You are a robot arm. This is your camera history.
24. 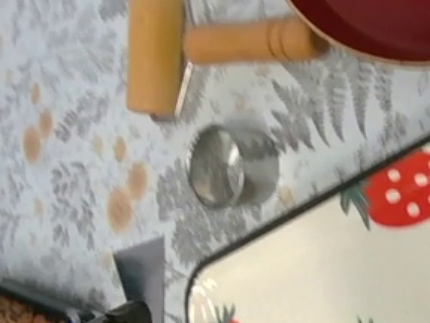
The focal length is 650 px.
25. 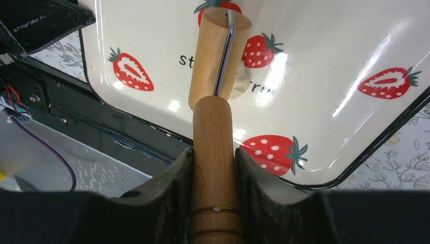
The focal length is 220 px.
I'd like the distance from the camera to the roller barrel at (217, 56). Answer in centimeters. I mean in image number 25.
Roughly 17.2 cm.
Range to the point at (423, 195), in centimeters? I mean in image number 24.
Roughly 35.3 cm.
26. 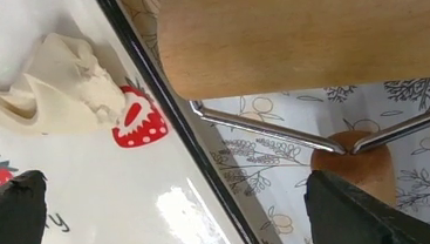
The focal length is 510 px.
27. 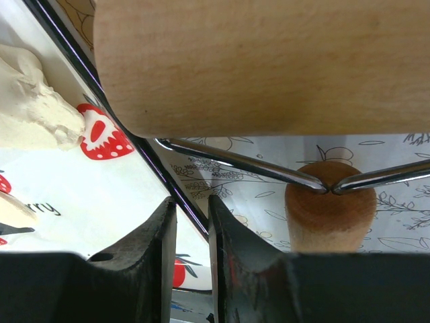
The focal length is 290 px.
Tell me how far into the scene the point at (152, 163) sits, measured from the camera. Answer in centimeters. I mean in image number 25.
Roughly 37.8 cm.
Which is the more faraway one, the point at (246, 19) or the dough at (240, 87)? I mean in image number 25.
The dough at (240, 87).
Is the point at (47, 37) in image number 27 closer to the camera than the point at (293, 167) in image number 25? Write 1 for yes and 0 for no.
1
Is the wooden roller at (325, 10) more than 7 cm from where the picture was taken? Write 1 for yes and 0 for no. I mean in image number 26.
1
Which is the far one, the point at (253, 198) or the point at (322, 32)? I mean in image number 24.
The point at (253, 198).
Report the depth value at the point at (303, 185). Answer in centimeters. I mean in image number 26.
Roughly 23.2 cm.
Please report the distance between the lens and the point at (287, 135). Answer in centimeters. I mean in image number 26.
Roughly 19.3 cm.
